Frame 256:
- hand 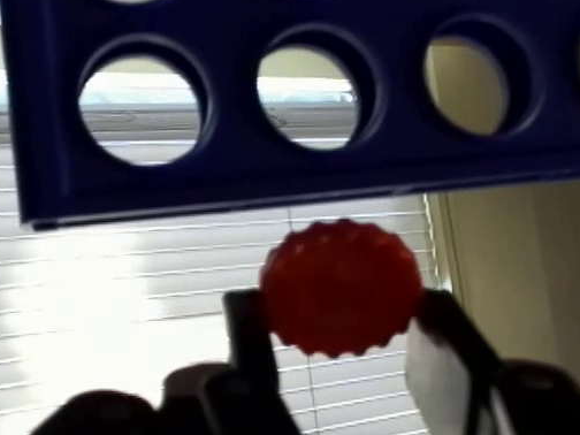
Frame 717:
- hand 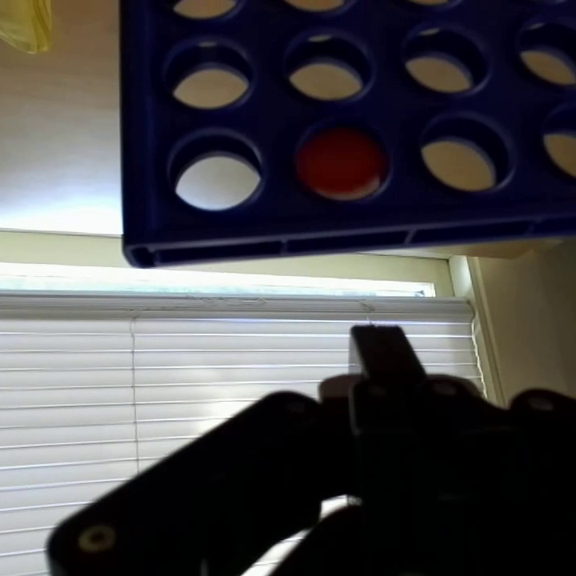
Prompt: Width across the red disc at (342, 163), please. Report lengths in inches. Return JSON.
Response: {"answer_in": 1.0}

